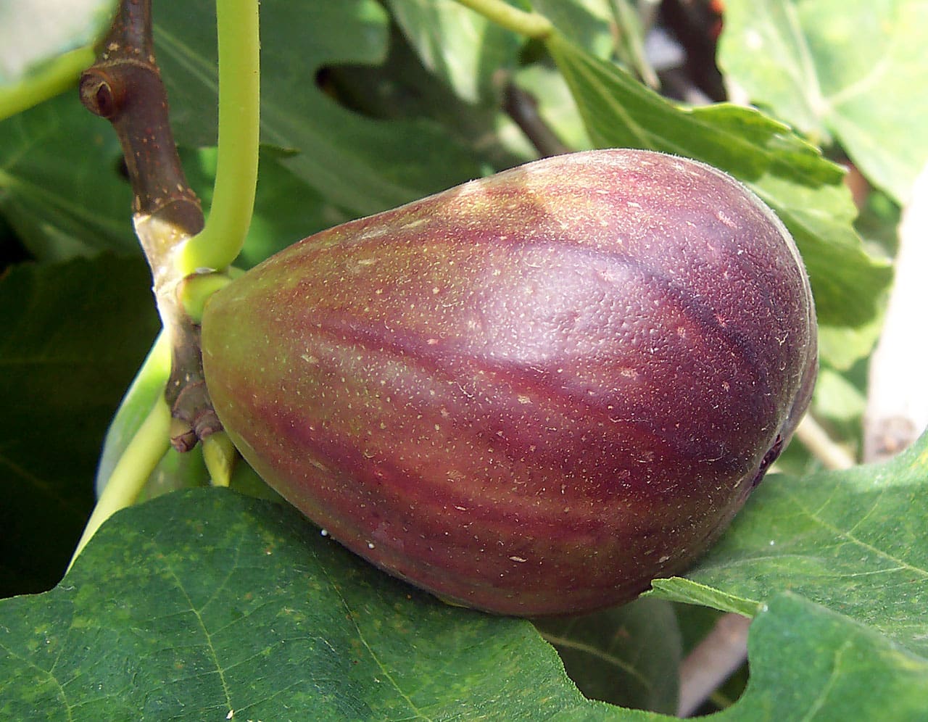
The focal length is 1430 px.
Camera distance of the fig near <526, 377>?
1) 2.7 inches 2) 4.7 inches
2
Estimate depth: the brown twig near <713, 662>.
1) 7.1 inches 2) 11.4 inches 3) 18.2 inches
1
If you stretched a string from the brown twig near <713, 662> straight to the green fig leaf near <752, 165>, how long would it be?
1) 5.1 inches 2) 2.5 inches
2
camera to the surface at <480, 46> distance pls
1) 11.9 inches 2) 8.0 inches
2
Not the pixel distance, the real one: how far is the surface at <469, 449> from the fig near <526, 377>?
0.3 inches
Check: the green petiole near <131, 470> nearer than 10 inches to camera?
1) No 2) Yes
2
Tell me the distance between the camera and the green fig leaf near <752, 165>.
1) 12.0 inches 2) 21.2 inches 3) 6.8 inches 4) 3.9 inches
3
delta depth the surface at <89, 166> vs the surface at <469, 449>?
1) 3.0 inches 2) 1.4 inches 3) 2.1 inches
1
